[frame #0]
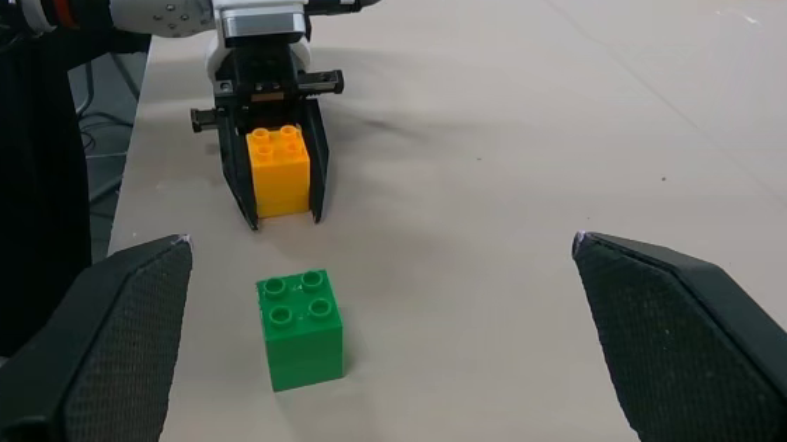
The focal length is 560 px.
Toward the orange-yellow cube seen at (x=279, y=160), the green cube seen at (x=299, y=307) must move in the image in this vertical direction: up.
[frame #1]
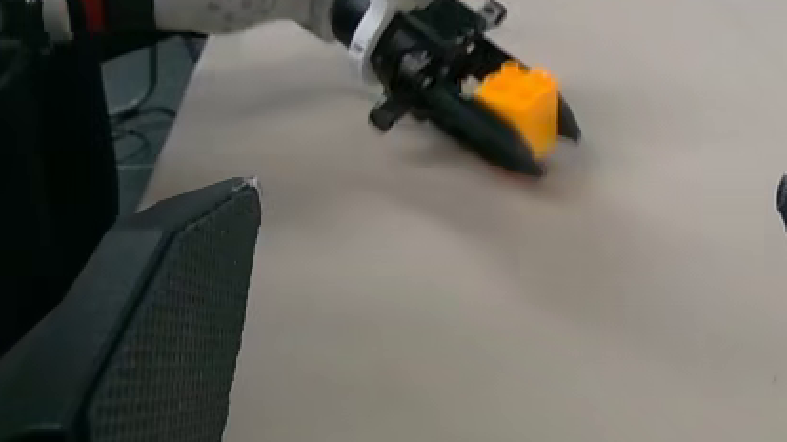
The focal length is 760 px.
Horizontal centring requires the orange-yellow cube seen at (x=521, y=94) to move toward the left.
